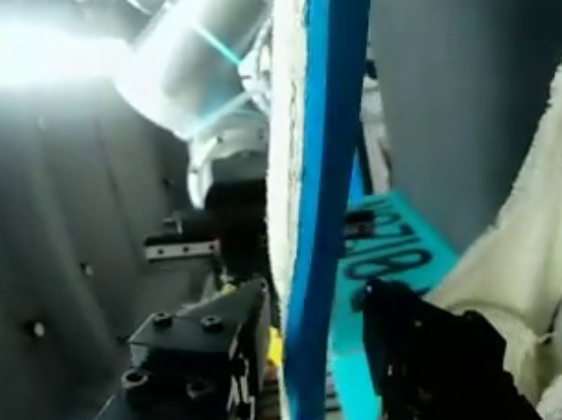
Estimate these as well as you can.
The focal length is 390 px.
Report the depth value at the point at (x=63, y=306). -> approximately 293 centimetres
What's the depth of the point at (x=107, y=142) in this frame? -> approximately 397 centimetres
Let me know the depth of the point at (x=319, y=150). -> approximately 6 centimetres
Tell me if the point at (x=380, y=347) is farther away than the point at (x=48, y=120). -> nope
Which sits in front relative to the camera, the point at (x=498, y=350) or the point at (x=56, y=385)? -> the point at (x=498, y=350)
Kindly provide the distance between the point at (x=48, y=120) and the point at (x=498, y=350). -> approximately 367 centimetres
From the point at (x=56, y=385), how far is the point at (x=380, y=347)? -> approximately 346 centimetres
